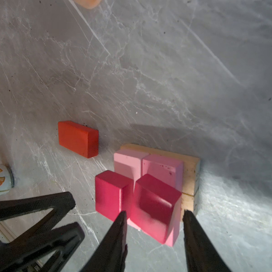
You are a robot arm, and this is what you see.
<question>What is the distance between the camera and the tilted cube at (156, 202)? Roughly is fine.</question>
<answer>Roughly 0.10 metres.</answer>
